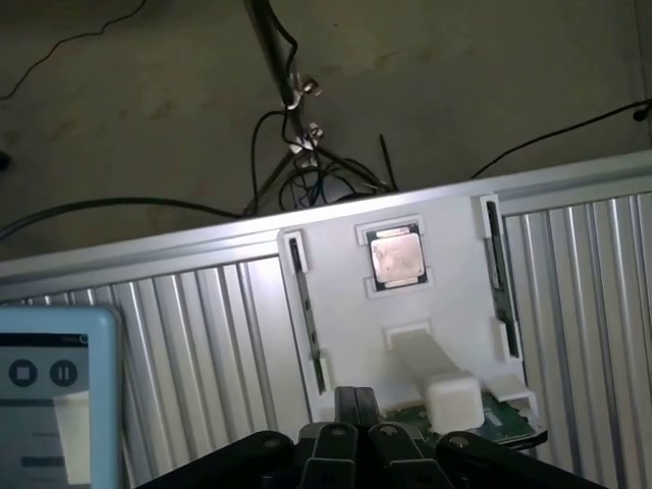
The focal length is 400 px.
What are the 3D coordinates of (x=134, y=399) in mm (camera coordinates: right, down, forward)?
(-179, 141, 373)

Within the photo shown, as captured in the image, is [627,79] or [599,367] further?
[627,79]

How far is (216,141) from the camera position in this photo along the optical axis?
1.198 metres

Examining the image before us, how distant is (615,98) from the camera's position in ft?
3.899

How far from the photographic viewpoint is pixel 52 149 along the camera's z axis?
1203mm

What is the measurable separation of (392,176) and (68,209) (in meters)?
0.926

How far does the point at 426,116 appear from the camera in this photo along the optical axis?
1.189 meters

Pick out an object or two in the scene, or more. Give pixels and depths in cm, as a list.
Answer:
- ribbed metal tabletop (204, 336): 37.0 cm
- ram (503, 417): 31.5 cm
- white holder (335, 295): 35.9 cm

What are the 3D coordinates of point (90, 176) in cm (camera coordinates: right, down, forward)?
(-71.3, -22.0, 120.5)

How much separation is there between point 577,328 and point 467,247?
0.439ft

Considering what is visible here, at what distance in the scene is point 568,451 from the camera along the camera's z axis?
0.377 metres

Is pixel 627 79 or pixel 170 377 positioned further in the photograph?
pixel 627 79

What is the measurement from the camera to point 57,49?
1.188 meters

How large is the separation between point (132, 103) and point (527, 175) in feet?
3.914

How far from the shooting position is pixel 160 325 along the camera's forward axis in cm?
36.9

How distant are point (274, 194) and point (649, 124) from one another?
1.142 m

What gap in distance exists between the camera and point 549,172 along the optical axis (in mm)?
359
